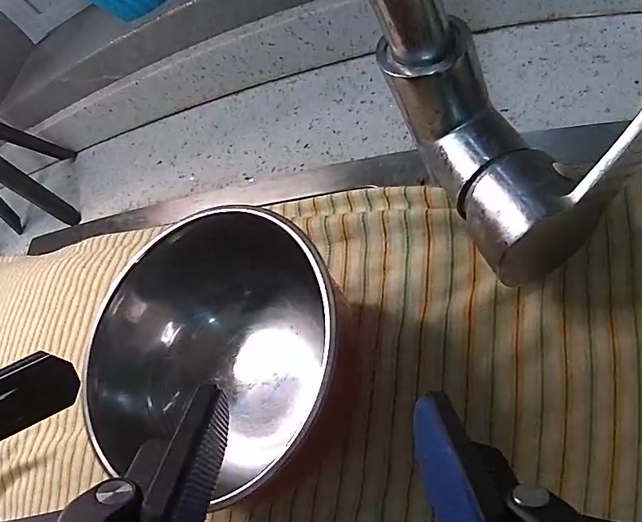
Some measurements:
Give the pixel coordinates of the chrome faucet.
(440, 91)
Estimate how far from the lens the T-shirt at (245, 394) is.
T-shirt not found
